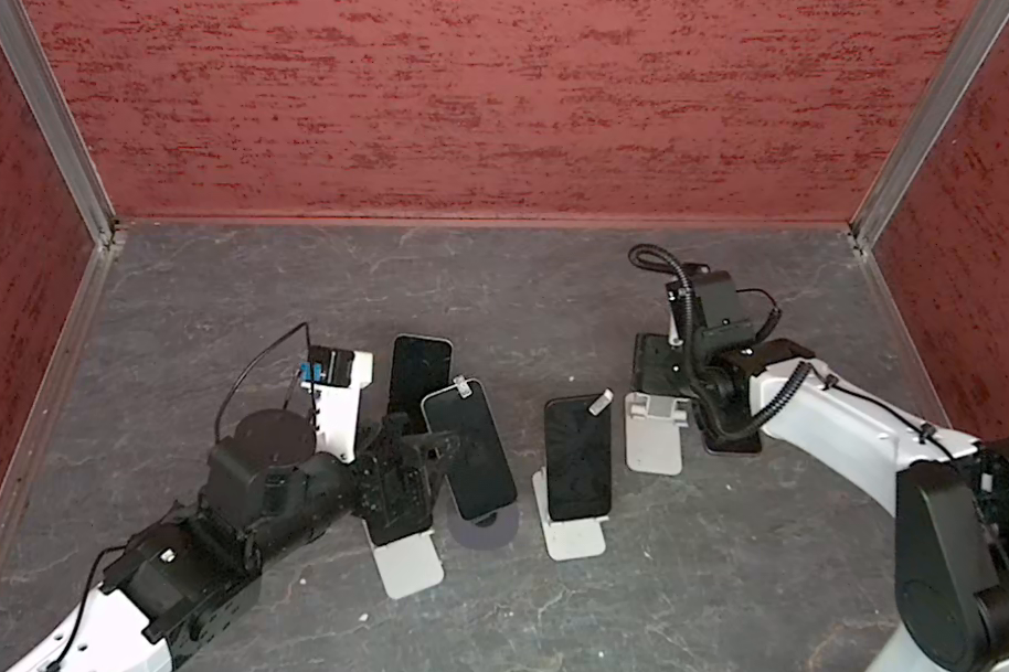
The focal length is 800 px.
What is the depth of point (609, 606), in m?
0.872
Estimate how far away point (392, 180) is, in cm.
120.2
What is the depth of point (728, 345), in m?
0.749
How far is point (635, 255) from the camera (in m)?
0.784
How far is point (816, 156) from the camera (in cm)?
117.2
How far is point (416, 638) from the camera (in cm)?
85.2
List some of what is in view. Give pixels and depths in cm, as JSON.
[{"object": "middle black phone with tag", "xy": [581, 429], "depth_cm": 85.5}, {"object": "front left white stand", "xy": [407, 564], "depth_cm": 88.8}, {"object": "tilted black phone with tag", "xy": [461, 416], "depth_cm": 85.9}, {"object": "round dark purple stand", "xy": [491, 531], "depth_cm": 92.4}, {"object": "back black phone", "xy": [417, 364], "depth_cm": 94.4}]
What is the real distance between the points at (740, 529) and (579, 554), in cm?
19.5
